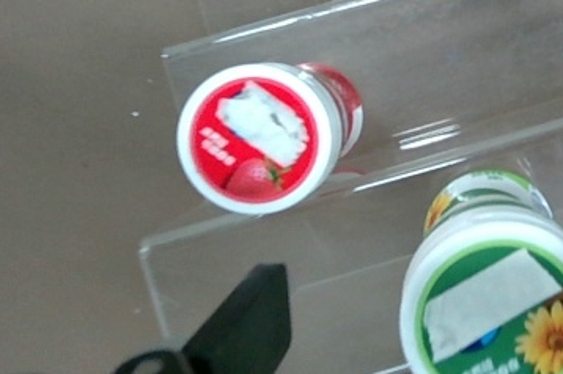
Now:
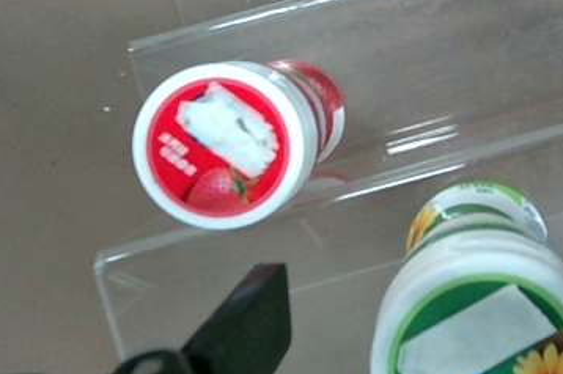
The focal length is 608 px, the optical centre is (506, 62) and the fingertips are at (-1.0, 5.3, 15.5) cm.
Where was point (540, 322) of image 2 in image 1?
[547, 282]
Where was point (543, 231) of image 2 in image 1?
[549, 213]
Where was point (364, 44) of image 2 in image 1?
[380, 48]
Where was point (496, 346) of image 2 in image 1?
[509, 303]
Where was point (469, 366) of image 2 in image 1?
[486, 321]
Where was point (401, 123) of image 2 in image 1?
[415, 121]
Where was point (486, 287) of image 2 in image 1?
[500, 252]
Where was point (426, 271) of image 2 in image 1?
[447, 239]
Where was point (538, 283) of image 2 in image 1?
[545, 248]
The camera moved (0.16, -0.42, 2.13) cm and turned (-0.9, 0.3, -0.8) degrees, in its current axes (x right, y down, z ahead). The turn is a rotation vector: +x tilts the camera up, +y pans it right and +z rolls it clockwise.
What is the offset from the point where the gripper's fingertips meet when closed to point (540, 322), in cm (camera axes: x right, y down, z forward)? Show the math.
Match in image 1: (547, 282)
Lens distortion: small
Without the rotation = (547, 282) rotated by (0.9, -0.3, 0.8) degrees = (541, 272)
Parallax in y = 272 - 322 = -50 px
Pixels from centre = 272 - 62 = 210 px
Depth = (focal length * move down - pixels from centre * move ahead) / parallax = (608 * (-0.42) - 210 * 2.13) / (-50) = (-255.36 - 447.3) / (-50) = -702.66 / (-50) = 14.1 cm
Right of the camera = (x - centre x) * depth / focal length = (540 - 506) * 14.1 / 608 = 0.8 cm
Down from the camera = (y - centre y) * depth / focal length = (322 - 62) * 14.1 / 608 = 6.0 cm
Offset = (right, down, depth) - fingertips = (0.8, 6.0, 14.1) - (-1.0, 5.3, 15.5) = (1.8, 0.7, -1.4) cm
Would closing now pinch that exact spot? yes
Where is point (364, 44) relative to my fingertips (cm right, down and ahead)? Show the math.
Match in image 1: (380, 48)
Lens distortion: small, but the parallax is too slight for a reliable depth
Depth ~ 28.7 cm
Right of the camera = (x - centre x) * depth / focal length = (364 - 506) * 28.7 / 608 = -6.7 cm
Down from the camera = (y - centre y) * depth / focal length = (44 - 62) * 28.7 / 608 = -0.8 cm
Offset = (right, down, depth) - fingertips = (-6.7, -0.8, 28.7) - (-1.0, 5.3, 15.5) = (-5.7, -6.1, 13.2) cm
Would closing now pinch that exact spot? no
